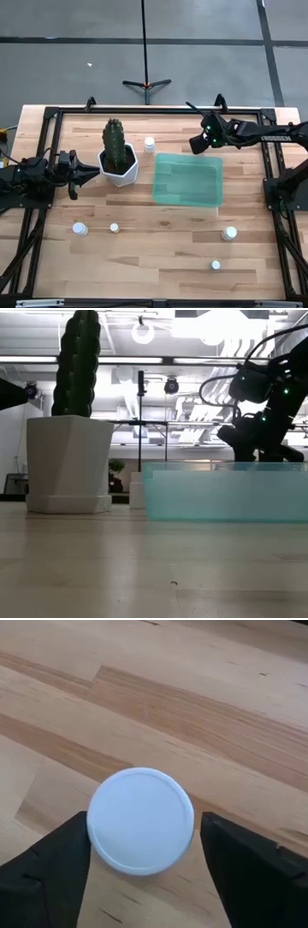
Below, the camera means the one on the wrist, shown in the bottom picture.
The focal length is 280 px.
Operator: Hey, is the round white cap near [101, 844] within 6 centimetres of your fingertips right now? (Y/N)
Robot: Y
